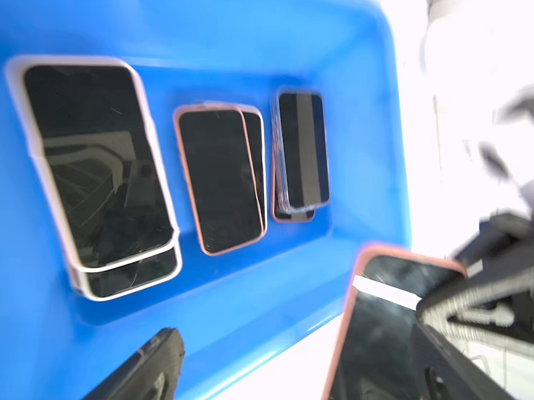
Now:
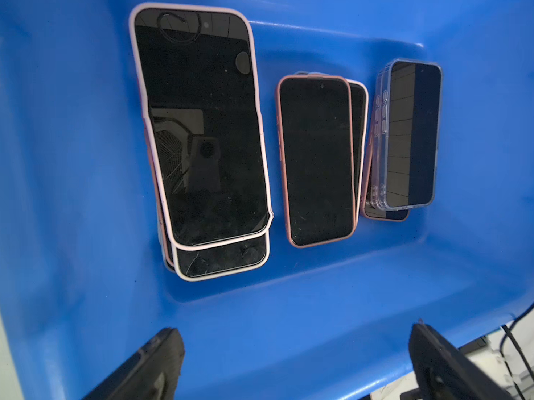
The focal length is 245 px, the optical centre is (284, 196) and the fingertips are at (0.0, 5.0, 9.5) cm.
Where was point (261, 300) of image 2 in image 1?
[177, 306]
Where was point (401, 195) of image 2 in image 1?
[300, 197]
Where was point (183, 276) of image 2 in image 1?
[94, 297]
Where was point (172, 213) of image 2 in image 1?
[77, 241]
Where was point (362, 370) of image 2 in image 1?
[266, 342]
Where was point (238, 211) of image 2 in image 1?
[143, 230]
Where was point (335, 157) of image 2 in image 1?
[236, 173]
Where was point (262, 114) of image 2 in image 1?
[160, 142]
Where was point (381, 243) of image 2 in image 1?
[291, 240]
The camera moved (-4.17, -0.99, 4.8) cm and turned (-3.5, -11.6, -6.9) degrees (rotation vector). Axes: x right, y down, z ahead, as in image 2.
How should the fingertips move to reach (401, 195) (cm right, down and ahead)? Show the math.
Same point in image 1: (300, 197)
Lens distortion: small
Without the rotation = (300, 197) rotated by (3.5, 11.6, 6.9) degrees = (352, 187)
Shift in x = 352 - 401 = -49 px
Pixels from centre = 352 - 284 = 68 px
Depth = (focal length × move right - pixels from centre × move ahead) / shift = (245 × (-4.17) - 68 × 4.8) / (-49) = (-1021.65 - 326.4) / (-49) = -1348.05 / (-49) = 27.5 cm
Right of the camera = (x - centre x) × depth / focal length = (401 - 284) × 27.5 / 245 = 13.1 cm
Down from the camera = (y - centre y) × depth / focal length = (195 - 196) × 27.5 / 245 = -0.1 cm
Offset = (right, down, depth) - fingertips = (13.1, -0.1, 27.5) - (0.0, 5.0, 9.5) = (13.1, -5.1, 18.0) cm
Between the fingers? no
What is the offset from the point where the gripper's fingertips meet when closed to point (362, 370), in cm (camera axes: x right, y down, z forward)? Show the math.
Same point in image 1: (266, 342)
Lens distortion: small
Without the rotation = (266, 342) rotated by (3.5, 11.6, 6.9) degrees = (299, 322)
Shift in x = 299 - 362 = -63 px
Pixels from centre = 299 - 284 = 15 px
Depth = (focal length × move right - pixels from centre × move ahead) / shift = (245 × (-4.17) - 15 × 4.8) / (-63) = (-1021.65 - 72) / (-63) = -1093.65 / (-63) = 17.4 cm
Right of the camera ≈ 5.4 cm
Down from the camera ≈ 11.6 cm
Offset = (right, down, depth) - fingertips = (5.4, 11.6, 17.4) - (0.0, 5.0, 9.5) = (5.4, 6.6, 7.9) cm
Between the fingers? no
